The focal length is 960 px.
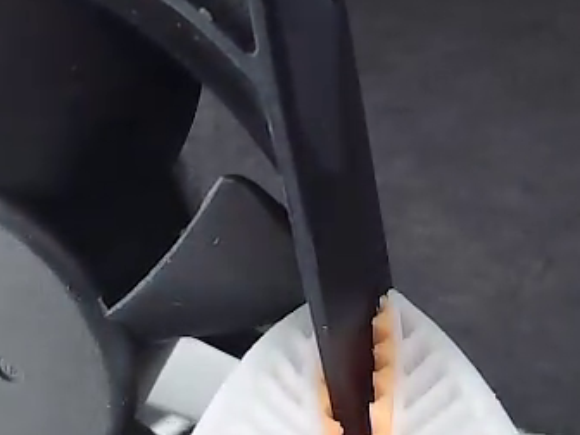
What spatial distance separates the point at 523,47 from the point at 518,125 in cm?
2.2

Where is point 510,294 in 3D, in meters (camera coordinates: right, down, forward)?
(0.064, 0.023, 0.274)

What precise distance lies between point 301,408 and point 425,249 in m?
0.16

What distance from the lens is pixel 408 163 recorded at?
277 mm

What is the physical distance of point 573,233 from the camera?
25.9 centimetres

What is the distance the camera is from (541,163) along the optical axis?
25.8 centimetres

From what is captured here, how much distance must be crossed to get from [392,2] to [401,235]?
70 millimetres

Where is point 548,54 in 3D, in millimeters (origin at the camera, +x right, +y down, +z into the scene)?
(70, -44, 248)

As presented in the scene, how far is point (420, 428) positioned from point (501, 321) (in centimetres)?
16.3

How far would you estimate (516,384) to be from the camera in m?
0.28

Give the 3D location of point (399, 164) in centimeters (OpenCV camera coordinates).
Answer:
(3.2, -1.5, 27.8)

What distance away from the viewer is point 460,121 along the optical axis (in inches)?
10.48

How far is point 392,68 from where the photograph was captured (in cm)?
27.1

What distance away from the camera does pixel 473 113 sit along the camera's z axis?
0.866ft

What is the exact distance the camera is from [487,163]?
0.872 feet

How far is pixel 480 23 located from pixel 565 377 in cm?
10.7

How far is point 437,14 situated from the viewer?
26.1 cm
